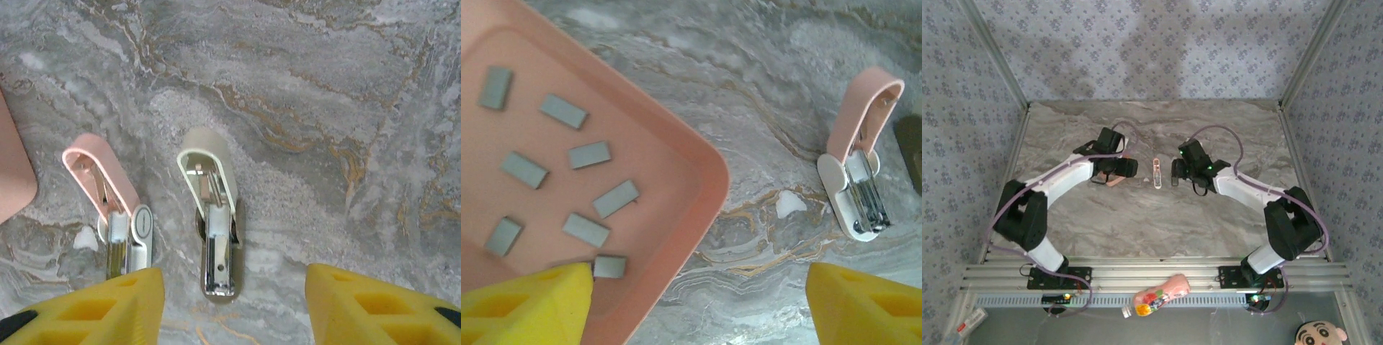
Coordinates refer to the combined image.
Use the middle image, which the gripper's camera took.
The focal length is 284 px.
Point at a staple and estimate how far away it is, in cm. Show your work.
Position in the image: (609, 266)
Opposite edges: (593, 265), (624, 268)
Apparent size = sqrt((624 - 593)**2 + (268 - 265)**2) = 31 px
Real size ~ 1.8 cm
Distance = focal length * real size / apparent size = 284 * 1.8 / 31 = 16.5 cm
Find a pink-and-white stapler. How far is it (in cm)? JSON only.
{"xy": [860, 165], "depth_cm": 17.7}
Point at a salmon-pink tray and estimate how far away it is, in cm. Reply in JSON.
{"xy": [691, 180], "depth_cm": 18.2}
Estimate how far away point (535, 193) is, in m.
0.17
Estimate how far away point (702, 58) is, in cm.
19.1
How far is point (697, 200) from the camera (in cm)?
17.9
